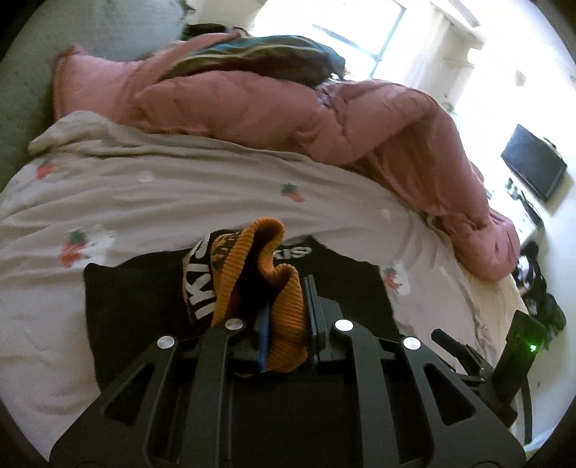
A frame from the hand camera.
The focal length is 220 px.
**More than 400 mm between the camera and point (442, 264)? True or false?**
true

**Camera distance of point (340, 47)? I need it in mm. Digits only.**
2419

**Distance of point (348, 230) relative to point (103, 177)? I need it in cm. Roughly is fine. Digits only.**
52

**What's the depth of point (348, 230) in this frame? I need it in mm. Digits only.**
471

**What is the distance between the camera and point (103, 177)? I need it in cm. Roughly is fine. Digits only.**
31

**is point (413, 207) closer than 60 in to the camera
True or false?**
true

